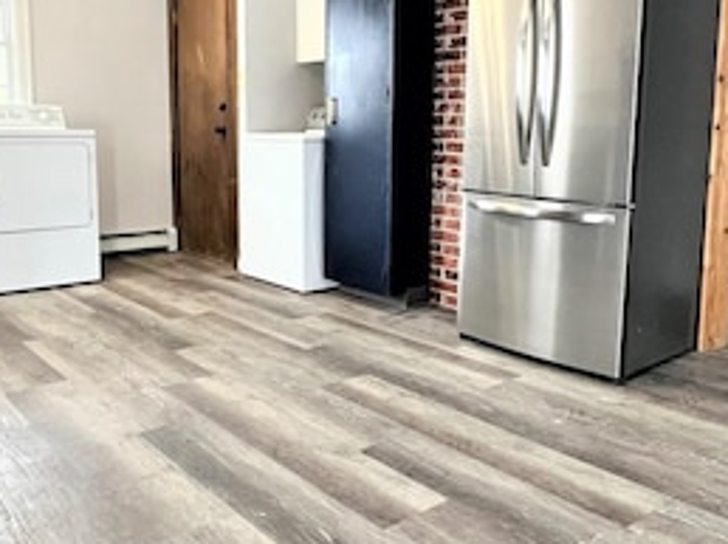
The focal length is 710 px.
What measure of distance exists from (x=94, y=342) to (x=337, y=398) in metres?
1.29

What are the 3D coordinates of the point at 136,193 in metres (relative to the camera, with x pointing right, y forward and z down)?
(-1.75, 5.42, -0.64)

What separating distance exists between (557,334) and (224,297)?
2004 millimetres

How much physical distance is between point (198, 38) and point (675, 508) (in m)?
4.46

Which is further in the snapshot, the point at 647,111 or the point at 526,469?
the point at 647,111

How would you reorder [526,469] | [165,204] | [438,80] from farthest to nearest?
[165,204] → [438,80] → [526,469]

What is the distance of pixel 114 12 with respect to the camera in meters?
5.10

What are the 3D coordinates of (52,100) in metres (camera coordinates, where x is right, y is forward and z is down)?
(-2.21, 4.93, -1.24)

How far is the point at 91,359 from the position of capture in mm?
3016

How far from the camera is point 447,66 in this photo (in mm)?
3737

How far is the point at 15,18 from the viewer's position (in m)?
4.72

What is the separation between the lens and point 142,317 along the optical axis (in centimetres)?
367

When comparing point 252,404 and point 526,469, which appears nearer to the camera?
point 526,469

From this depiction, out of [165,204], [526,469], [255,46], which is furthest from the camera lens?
[165,204]

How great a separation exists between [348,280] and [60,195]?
1.82 metres

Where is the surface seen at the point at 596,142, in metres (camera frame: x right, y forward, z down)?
(0.89, 2.67, -0.51)

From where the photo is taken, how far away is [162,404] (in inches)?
100

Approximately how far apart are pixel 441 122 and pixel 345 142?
0.54 meters

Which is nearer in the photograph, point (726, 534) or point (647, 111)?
point (726, 534)

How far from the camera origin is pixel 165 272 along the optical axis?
4815mm

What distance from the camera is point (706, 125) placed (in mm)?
3006

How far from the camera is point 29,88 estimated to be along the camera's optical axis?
190 inches

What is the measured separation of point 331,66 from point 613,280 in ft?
6.75
